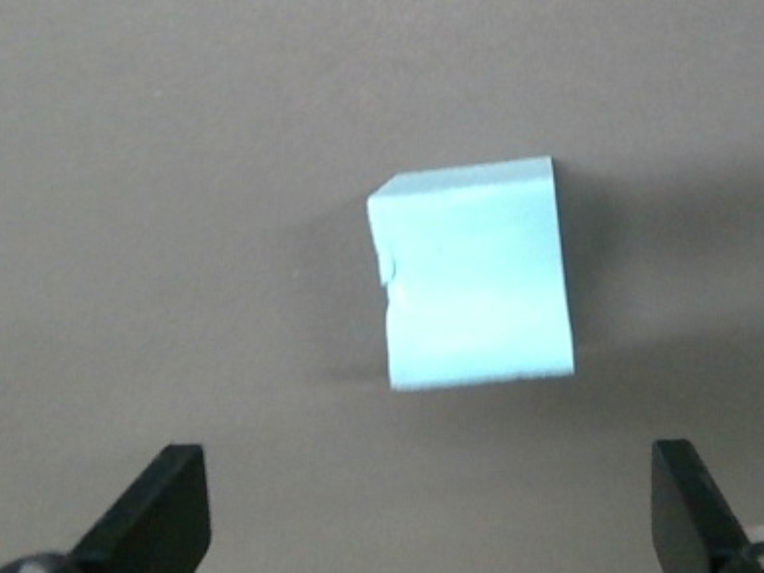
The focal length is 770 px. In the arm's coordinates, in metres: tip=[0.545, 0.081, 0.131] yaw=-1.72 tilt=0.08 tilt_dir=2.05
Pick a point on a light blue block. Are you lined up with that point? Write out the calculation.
Light blue block: pixel (467, 243)
Spot straight below the gripper: (463, 372)
Error right in the picture ~ 0.002 m
Error up in the picture ~ 0.040 m
Picture right, in the arm's axes = (cos(yaw), sin(yaw)) = (cos(-1.72), sin(-1.72)) = (-0.149, -0.989)
Picture up, in the arm's axes = (-sin(yaw), cos(yaw)) = (0.989, -0.149)
Move = error right * picture right + error up * picture up = 0.002 * (-0.149, -0.989) + 0.040 * (0.989, -0.149) = (0.039, -0.008) m
Target = tip + move = (0.545, 0.081) + (0.039, -0.008) = (0.584, 0.073) m
Distance to move = sqrt(0.039**2 + (-0.008)**2) = 0.040 m
Lined up (within 0.02 m)? 0.040 >= 0.02, so no
